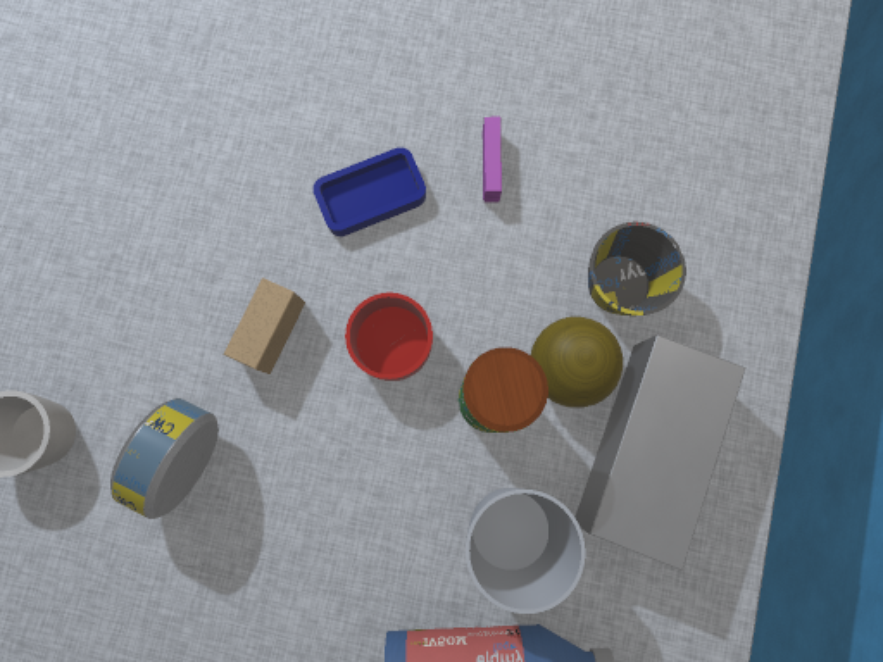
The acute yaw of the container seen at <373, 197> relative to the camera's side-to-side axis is 23°.
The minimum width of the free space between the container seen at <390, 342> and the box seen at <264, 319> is 4.8 cm.
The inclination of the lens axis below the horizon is 81°.
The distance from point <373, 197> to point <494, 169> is 10.5 cm.
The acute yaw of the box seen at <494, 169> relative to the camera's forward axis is 0°.
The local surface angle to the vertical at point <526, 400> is 90°.
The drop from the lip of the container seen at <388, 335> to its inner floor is 3.5 cm.
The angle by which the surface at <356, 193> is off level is 0°.
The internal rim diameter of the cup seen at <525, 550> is 7.3 cm.
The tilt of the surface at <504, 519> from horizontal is 0°.
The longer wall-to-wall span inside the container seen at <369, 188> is 7.8 cm.
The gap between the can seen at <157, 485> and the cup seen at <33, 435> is 6.6 cm.
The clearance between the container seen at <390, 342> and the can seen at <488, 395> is 3.3 cm.
